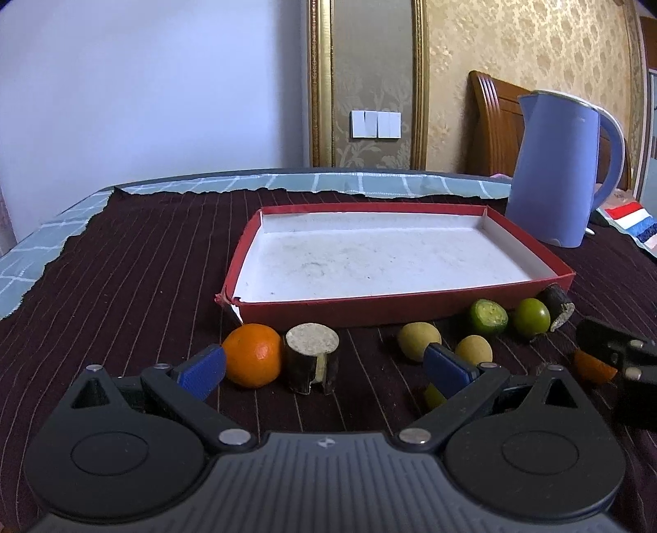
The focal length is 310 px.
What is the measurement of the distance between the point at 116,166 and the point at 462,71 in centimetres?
130.7

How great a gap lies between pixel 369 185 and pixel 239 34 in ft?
2.292

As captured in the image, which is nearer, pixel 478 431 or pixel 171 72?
pixel 478 431

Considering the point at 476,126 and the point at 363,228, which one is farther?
the point at 476,126

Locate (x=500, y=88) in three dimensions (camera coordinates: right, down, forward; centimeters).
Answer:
(69.8, -73.2, 91.5)

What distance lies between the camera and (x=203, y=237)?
0.382 m

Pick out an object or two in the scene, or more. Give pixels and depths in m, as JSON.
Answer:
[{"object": "whole green fruit", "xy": [533, 317], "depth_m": 0.203}, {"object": "orange", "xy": [253, 355], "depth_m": 0.175}, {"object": "blue kettle", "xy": [559, 168], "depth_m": 0.328}, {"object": "red tray", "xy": [370, 310], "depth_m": 0.218}, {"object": "dark striped cloth", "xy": [123, 279], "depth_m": 0.295}]

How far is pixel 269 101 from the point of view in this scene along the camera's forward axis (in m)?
0.867

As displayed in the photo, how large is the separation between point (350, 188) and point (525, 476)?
562mm

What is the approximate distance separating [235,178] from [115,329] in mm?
501

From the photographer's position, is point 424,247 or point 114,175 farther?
point 114,175

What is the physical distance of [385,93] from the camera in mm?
858

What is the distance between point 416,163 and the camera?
0.997m

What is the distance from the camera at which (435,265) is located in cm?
31.0

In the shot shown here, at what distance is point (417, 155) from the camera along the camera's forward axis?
3.219 ft

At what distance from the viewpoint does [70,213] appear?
547 millimetres

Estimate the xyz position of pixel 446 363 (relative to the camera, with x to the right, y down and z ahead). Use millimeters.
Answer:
(48, 36, 112)

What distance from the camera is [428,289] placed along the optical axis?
0.274 m
